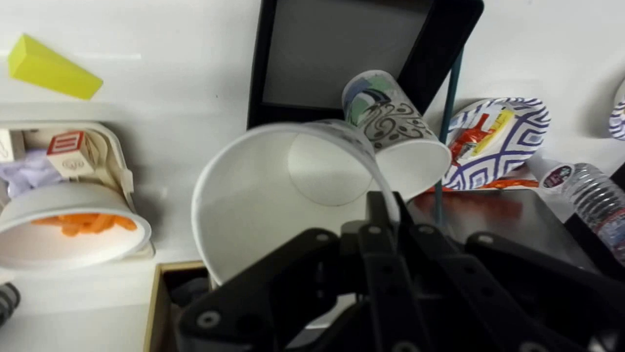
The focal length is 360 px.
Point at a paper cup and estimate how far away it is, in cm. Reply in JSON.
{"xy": [413, 157], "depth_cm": 30.0}
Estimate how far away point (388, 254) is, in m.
0.106
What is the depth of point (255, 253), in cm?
19.4
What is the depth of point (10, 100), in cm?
32.6
